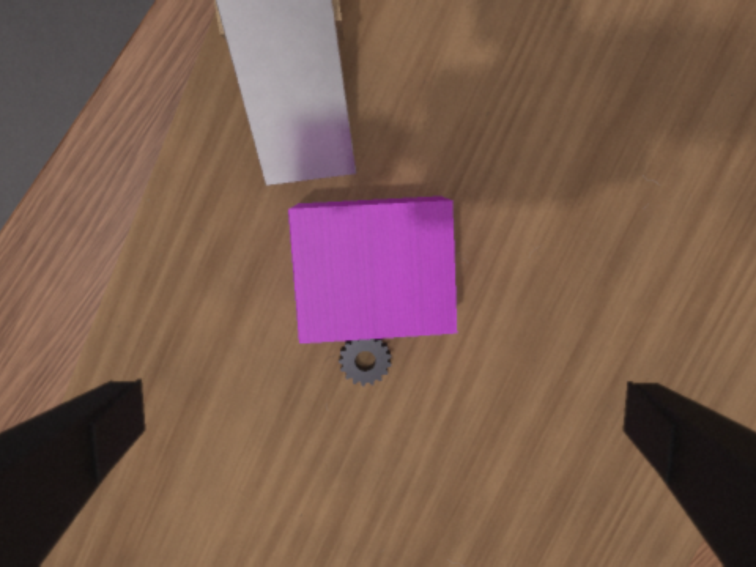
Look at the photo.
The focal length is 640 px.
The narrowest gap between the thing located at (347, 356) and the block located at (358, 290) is 0.8 centimetres.
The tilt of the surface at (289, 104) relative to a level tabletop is 35°.
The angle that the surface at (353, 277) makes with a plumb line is 90°.
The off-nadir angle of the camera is 11°.
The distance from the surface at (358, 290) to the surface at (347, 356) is 5.7 centimetres.
